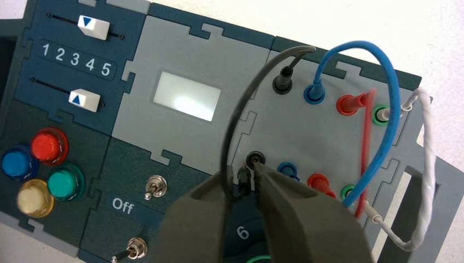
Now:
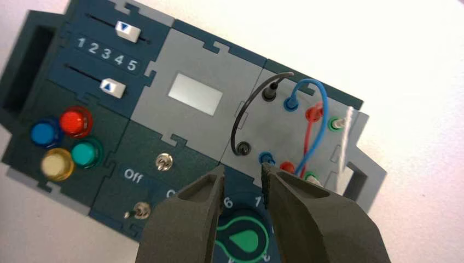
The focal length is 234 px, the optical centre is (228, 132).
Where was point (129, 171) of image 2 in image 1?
[118, 201]
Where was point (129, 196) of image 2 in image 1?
[120, 231]
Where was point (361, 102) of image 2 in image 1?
[418, 78]
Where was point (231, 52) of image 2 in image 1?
[225, 34]
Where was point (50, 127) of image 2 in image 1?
[22, 156]
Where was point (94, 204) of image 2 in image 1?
[82, 243]
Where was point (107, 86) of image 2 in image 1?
[76, 99]
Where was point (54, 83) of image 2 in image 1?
[22, 102]
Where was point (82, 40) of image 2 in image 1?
[46, 46]
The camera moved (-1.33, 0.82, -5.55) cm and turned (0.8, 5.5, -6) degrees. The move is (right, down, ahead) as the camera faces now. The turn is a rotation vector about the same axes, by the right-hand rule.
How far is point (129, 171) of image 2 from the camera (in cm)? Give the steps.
In image 1: (118, 201)
Lens distortion: small
With the camera's turn undone = (118, 201) rotated by (-0.8, -5.5, 6) degrees = (81, 195)
Shift in x = 81 - 129 = -48 px
Pixels from centre = 81 - 228 = -147 px
Depth = (focal length * move right - pixels from centre * move ahead) / shift = (234 * (-1.33) - (-147) * (-5.55)) / (-48) = (-311.22 - 815.85) / (-48) = -1127.07 / (-48) = 23.5 cm
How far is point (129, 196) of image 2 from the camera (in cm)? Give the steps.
In image 1: (120, 231)
Lens distortion: small
With the camera's turn undone = (120, 231) rotated by (-0.8, -5.5, 6) degrees = (80, 227)
Shift in x = 80 - 129 = -49 px
Pixels from centre = 80 - 228 = -148 px
Depth = (focal length * move right - pixels from centre * move ahead) / shift = (234 * (-1.33) - (-148) * (-5.55)) / (-49) = (-311.22 - 821.4) / (-49) = -1132.62 / (-49) = 23.1 cm
